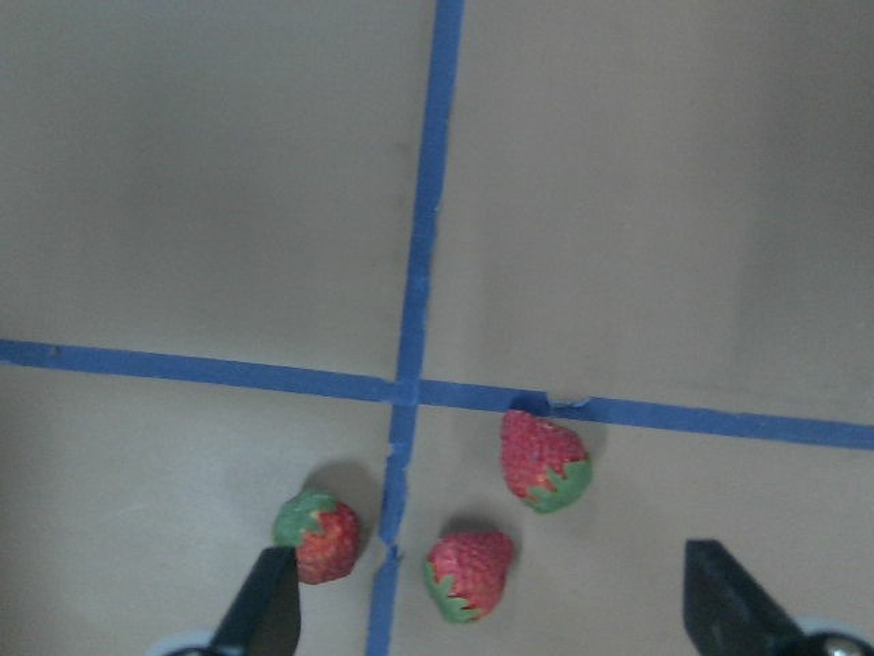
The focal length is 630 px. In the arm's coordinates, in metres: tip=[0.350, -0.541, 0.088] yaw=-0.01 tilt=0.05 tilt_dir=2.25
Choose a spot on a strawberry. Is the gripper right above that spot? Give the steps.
Strawberry: pixel (544, 458)
Spot straight below the gripper: (479, 463)
Error right in the image ~ 0.022 m
Error up in the image ~ 0.009 m
Image right, in the arm's axes = (cos(yaw), sin(yaw)) = (cos(-0.01), sin(-0.01)) = (1.000, -0.010)
Image up, in the arm's axes = (-sin(yaw), cos(yaw)) = (0.010, 1.000)
Move = error right * image right + error up * image up = 0.022 * (1.000, -0.010) + 0.009 * (0.010, 1.000) = (0.022, 0.009) m
New position = tip + move = (0.350, -0.541) + (0.022, 0.009) = (0.372, -0.532) m
Length of the move = sqrt(0.022**2 + 0.009**2) = 0.024 m
Lined up (within 0.02 m)? 0.024 >= 0.02, so no
